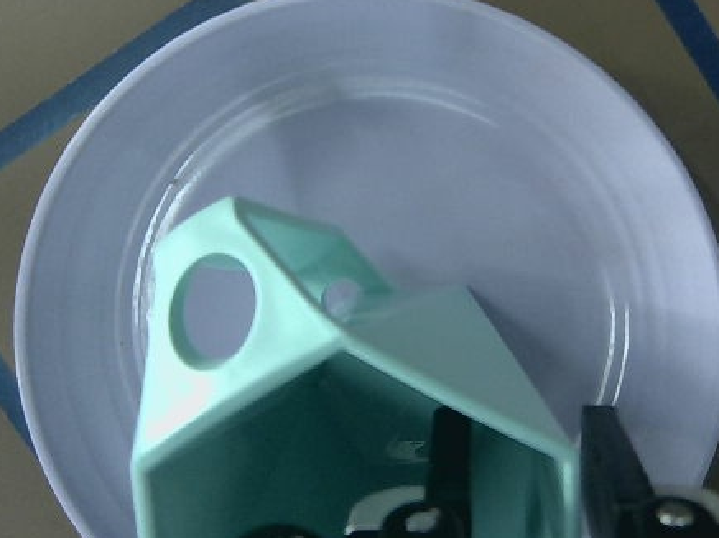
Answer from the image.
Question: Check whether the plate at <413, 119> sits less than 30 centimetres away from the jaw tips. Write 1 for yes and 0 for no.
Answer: 1

